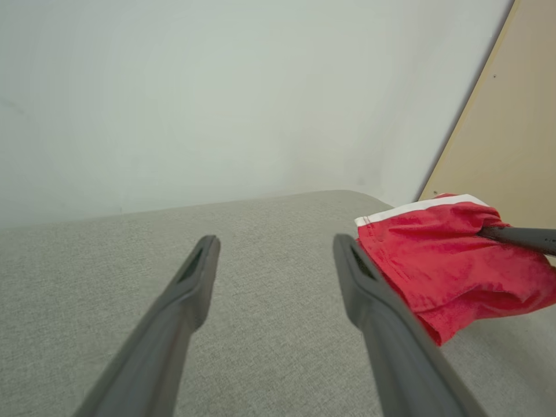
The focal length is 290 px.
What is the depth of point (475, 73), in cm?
110.5
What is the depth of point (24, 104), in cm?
36.8
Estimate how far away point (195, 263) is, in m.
0.089
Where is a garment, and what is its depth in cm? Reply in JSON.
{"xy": [466, 278], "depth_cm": 24.9}
